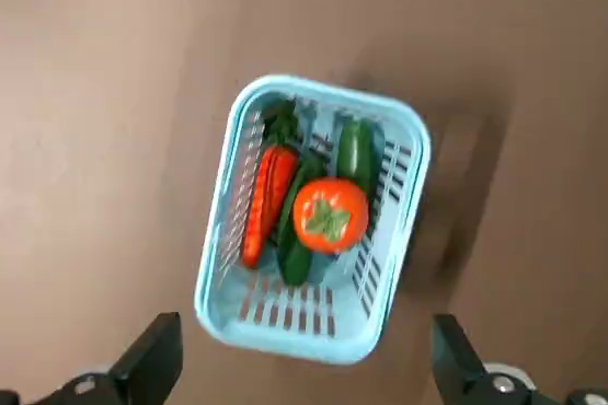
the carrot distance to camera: 52.7 cm.
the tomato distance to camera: 48.5 cm.
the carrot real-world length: 16.2 cm.
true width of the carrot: 3.7 cm.
